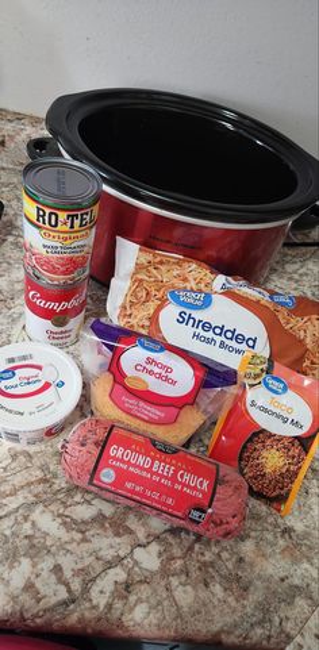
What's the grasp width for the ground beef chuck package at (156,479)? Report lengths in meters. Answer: The real-world width of the ground beef chuck package at (156,479) is close to 0.059 meters.
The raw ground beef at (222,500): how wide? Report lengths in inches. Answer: The breadth of the raw ground beef at (222,500) is about 2.4 inches.
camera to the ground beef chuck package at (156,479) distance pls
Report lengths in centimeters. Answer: The camera is separated from the ground beef chuck package at (156,479) by 63.2 centimeters.
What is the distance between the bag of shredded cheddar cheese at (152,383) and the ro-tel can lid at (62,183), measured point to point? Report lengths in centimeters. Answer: The 3D distance between the bag of shredded cheddar cheese at (152,383) and the ro-tel can lid at (62,183) comes to 19.6 centimeters.
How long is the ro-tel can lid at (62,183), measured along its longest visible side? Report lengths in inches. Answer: A ruler laid along the ro-tel can lid at (62,183) would read about 2.7 inches.
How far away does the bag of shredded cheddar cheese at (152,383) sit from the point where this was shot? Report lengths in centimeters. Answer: The camera sees the bag of shredded cheddar cheese at (152,383) at a depth of 69.7 centimeters.
